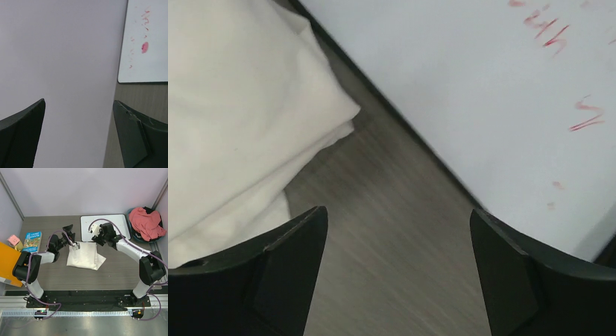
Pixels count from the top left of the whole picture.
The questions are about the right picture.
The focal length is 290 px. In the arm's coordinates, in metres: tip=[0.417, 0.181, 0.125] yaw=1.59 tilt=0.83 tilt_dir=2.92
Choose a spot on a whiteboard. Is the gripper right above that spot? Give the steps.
Whiteboard: at (484, 83)
Spot straight below the gripper: (368, 190)
Gap right in the image ≈ 0.107 m
Gap up in the image ≈ 0.098 m
Image right, in the arm's axes = (cos(yaw), sin(yaw)) = (cos(1.59), sin(1.59)) = (-0.019, 1.000)
Image up, in the arm's axes = (-sin(yaw), cos(yaw)) = (-1.000, -0.019)
Move = gap right · image right + gap up · image up = 0.107 · (-0.019, 1.000) + 0.098 · (-1.000, -0.019) = (-0.100, 0.105) m
Goal = tip + move = (0.417, 0.181) + (-0.100, 0.105) = (0.317, 0.286) m
Distance to move = √((-0.100)² + 0.105²) = 0.145 m
Lined up (within 0.02 m)? 0.145 ≥ 0.02, so no
